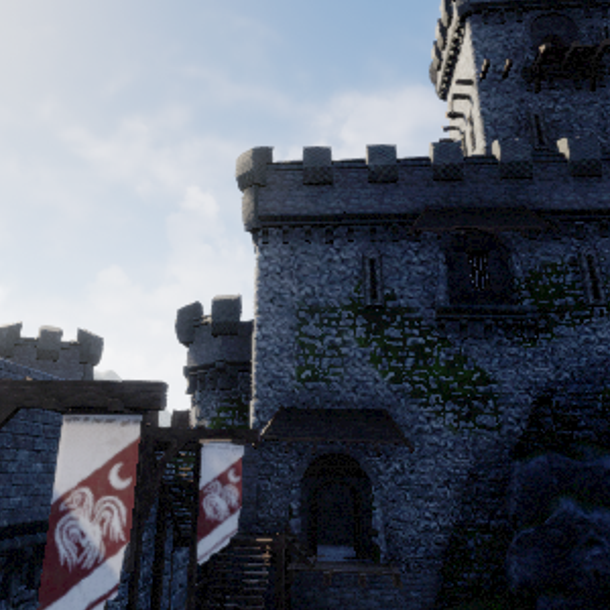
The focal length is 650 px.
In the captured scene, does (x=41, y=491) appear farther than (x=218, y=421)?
No

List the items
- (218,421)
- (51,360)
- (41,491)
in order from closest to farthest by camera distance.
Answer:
(41,491) → (218,421) → (51,360)

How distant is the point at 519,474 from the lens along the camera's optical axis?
25399 millimetres

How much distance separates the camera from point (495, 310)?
93.3 feet

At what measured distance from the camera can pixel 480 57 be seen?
38.0m

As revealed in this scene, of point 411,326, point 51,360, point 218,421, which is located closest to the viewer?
point 411,326

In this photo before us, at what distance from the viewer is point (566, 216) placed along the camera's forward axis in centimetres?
2942

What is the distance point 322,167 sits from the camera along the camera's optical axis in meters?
30.0

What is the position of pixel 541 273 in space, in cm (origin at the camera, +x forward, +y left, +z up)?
(2921, -1022, 164)

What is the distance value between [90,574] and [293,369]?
66.9 feet

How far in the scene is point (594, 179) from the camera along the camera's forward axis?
97.1 ft

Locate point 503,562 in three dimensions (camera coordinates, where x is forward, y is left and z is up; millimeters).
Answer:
(25790, -6964, -8820)

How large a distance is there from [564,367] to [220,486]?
54.8 feet

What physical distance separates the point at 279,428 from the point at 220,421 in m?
6.64

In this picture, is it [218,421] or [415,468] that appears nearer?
[415,468]

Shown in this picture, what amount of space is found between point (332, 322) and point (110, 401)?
21249 mm

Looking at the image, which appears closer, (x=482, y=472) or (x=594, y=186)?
(x=482, y=472)

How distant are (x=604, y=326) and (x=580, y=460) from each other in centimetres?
633

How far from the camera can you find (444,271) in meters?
29.3

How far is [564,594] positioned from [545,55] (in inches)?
1050

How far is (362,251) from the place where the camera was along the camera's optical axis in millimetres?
29905

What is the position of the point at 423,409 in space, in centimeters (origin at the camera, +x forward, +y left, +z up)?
(2823, -477, -398)

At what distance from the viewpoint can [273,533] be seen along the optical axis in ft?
88.9
